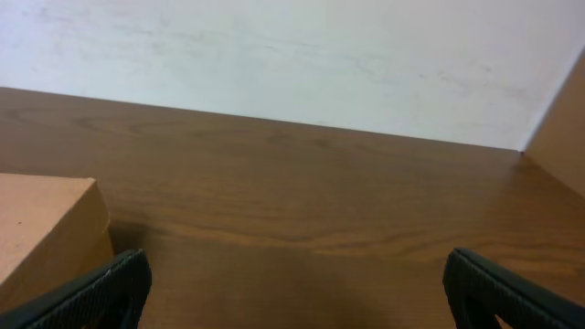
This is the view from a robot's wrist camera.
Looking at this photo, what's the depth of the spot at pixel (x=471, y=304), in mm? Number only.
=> 82
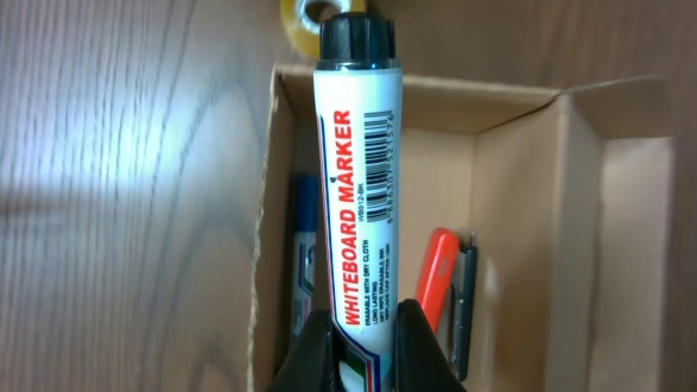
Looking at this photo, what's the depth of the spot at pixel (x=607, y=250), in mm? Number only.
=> 282
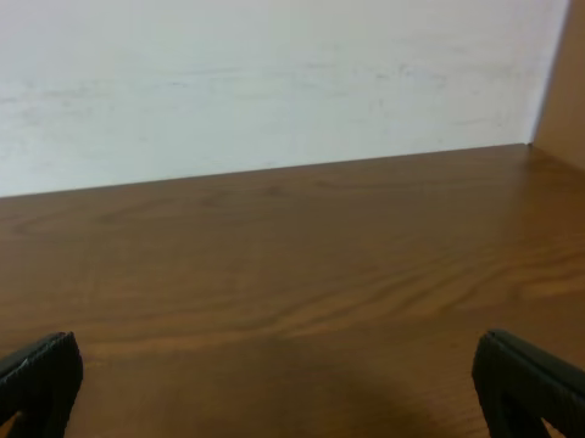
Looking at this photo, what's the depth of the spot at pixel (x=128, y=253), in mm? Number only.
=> 436
